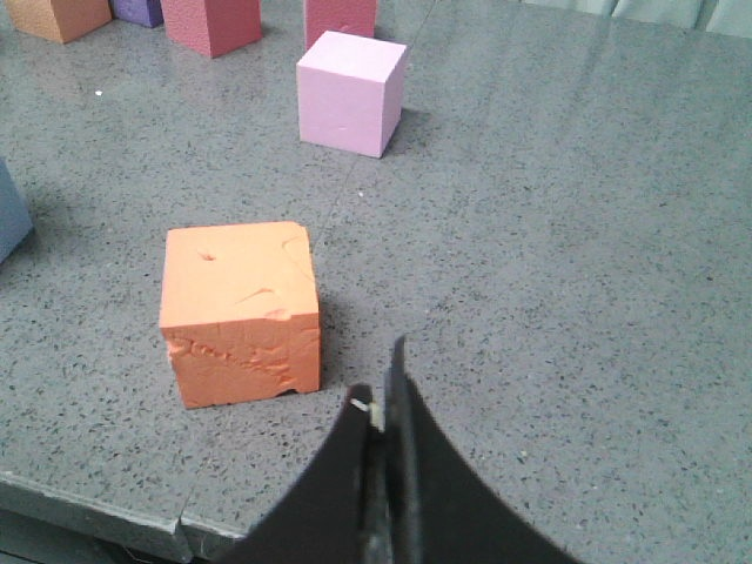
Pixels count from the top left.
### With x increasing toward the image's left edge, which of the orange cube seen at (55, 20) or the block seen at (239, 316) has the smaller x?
the block

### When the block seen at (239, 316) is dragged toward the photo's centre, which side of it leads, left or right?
right

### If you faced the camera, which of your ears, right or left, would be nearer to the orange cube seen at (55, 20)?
right

